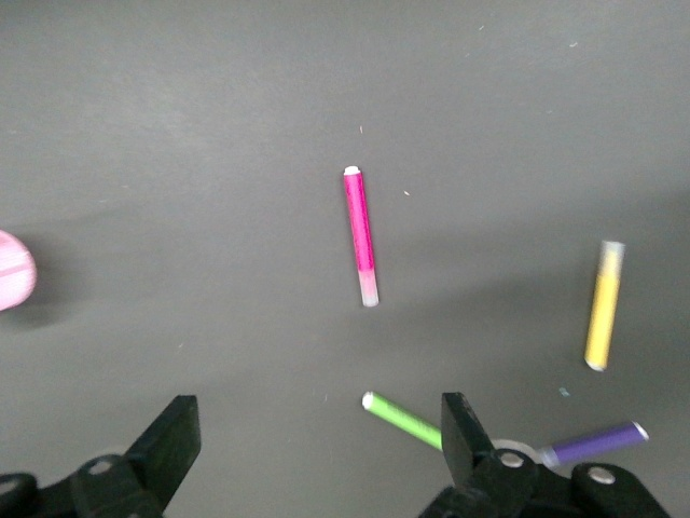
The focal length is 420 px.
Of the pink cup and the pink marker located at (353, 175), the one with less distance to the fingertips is the pink marker.
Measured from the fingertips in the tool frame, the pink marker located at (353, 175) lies 1.4 cm right, 12.4 cm up and 23.4 cm forward.
